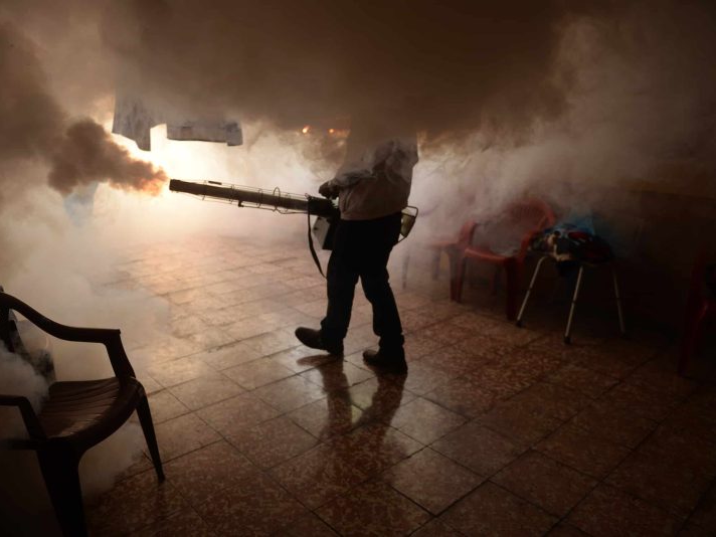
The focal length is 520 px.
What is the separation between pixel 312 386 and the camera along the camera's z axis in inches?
138

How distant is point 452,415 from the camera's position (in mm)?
3193

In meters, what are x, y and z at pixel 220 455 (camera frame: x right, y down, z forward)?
(-0.73, 0.99, 2.75)

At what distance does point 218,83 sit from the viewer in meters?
2.44

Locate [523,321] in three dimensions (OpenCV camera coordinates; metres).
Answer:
(1.52, 0.49, 4.79)

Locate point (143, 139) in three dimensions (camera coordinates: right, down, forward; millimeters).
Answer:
(-1122, -675, 2692)

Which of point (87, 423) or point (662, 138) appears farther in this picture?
point (662, 138)

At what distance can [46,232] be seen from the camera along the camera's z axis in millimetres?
3382

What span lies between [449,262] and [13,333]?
4534 millimetres

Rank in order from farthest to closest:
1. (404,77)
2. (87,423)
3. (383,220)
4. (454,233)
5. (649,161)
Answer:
(454,233), (649,161), (383,220), (404,77), (87,423)

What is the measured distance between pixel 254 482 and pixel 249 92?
1905 millimetres

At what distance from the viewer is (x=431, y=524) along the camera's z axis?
231 centimetres

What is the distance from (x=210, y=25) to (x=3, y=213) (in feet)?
5.35

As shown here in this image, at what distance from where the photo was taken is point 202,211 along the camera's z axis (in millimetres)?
7996

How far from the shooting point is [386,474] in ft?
8.66

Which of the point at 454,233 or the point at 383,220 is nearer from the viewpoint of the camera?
the point at 383,220

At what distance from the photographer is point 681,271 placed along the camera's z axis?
14.9 feet

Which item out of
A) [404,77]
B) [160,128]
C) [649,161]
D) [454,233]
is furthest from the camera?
[160,128]

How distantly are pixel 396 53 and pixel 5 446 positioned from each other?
2.23m

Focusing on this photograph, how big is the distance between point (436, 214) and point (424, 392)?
8.36 ft

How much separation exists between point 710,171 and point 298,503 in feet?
12.6

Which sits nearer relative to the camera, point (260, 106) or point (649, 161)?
point (260, 106)

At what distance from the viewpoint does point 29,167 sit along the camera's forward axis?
8.76ft
